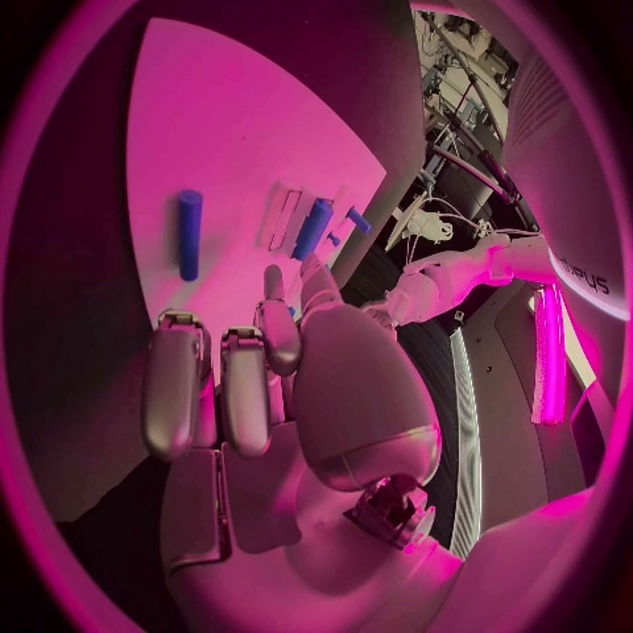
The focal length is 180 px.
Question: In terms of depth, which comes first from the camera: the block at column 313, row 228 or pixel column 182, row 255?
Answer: Pixel column 182, row 255

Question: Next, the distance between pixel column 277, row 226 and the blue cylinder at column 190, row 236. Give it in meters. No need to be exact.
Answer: Roughly 0.08 meters

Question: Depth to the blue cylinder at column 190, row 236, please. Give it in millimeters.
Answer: Roughly 84 millimeters

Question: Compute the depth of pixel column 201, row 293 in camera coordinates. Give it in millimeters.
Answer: Roughly 140 millimeters

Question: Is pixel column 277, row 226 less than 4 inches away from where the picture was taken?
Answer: No

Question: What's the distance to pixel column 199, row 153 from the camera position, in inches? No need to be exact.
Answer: Roughly 3 inches

